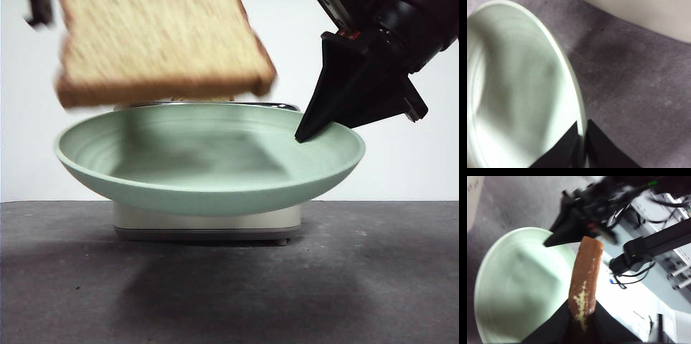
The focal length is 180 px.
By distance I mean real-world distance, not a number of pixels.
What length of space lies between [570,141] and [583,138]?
10mm

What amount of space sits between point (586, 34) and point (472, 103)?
18.5 centimetres

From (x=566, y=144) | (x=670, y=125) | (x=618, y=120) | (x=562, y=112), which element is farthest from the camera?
(x=618, y=120)

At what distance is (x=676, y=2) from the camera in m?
0.168

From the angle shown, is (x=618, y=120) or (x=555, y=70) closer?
(x=555, y=70)

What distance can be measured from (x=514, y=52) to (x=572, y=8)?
0.199m

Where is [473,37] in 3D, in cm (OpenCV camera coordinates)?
(-9.2, -4.1, 16.2)

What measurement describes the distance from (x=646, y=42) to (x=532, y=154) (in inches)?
7.65

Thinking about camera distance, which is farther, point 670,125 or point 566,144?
point 670,125

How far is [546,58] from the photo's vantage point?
0.141 metres

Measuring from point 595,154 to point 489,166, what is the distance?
13.5 centimetres

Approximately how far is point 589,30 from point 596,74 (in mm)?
77

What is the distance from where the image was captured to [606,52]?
263mm

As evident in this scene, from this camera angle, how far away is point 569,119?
0.128 m

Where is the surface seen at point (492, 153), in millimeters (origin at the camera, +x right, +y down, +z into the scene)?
(-82, 66, 176)

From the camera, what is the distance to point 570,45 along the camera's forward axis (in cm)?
29.9

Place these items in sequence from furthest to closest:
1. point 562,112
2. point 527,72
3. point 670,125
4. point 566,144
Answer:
point 670,125 → point 527,72 → point 562,112 → point 566,144

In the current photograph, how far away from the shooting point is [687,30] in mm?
185

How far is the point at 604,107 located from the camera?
0.801ft

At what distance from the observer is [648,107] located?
0.725ft

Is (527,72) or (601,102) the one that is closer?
(527,72)

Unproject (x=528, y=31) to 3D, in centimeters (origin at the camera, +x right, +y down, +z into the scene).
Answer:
(-3.8, -4.0, 14.0)

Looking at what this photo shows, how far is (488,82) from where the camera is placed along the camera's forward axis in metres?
0.180
